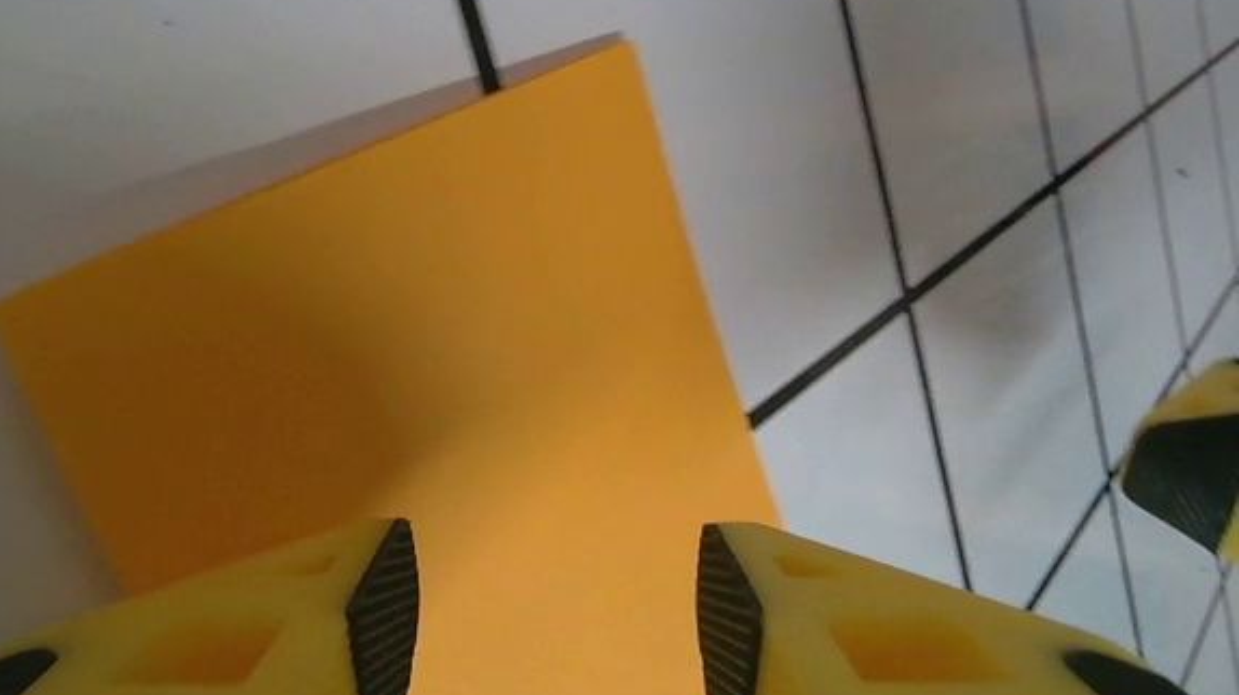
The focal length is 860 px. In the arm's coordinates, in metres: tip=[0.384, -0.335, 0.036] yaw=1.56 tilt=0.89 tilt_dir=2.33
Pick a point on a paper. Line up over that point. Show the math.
Paper: pixel (419, 374)
Where the gripper would land: (432, 524)
Error right in the image ~ -0.003 m
Error up in the image ~ 0.020 m
Image right, in the arm's axes = (cos(yaw), sin(yaw)) = (cos(1.56), sin(1.56)) = (0.011, 1.000)
Image up, in the arm's axes = (-sin(yaw), cos(yaw)) = (-1.000, 0.011)
Move = error right * image right + error up * image up = -0.003 * (0.011, 1.000) + 0.020 * (-1.000, 0.011) = (-0.020, -0.003) m
New position = tip + move = (0.384, -0.335) + (-0.020, -0.003) = (0.364, -0.338) m
Distance to move = sqrt((-0.020)**2 + (-0.003)**2) = 0.02022 m
Already lined up (within 0.02 m)? 0.02022 >= 0.02, so no
